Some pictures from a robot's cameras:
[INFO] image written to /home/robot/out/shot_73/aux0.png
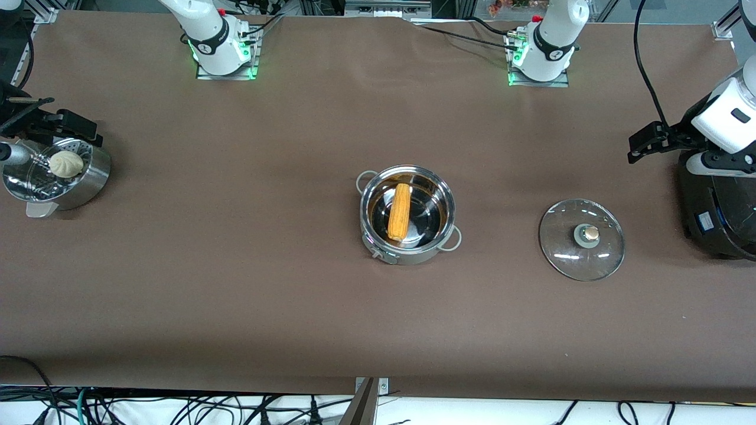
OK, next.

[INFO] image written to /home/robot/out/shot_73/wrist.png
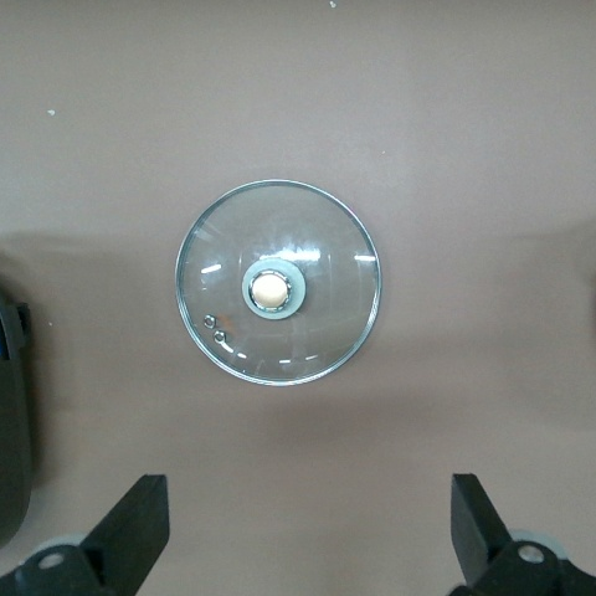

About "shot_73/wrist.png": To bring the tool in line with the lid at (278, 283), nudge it left.
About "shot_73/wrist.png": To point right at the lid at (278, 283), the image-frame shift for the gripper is up.
